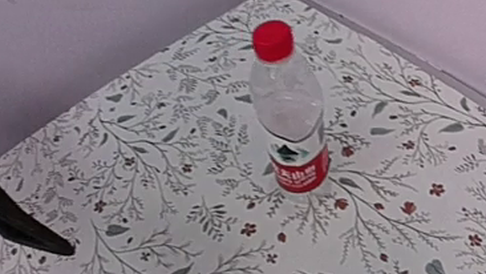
Operator: If both were equally far from the lens, would the labelled bottle at pixel [287, 92] block more of the view behind it than the red cap at pixel [272, 37]?
(a) yes
(b) no
Robot: a
Operator: If someone subtracted the length of the labelled bottle at pixel [287, 92] from the length of the red cap at pixel [272, 37] and got a negative number, did they make an error?
(a) no
(b) yes
Robot: a
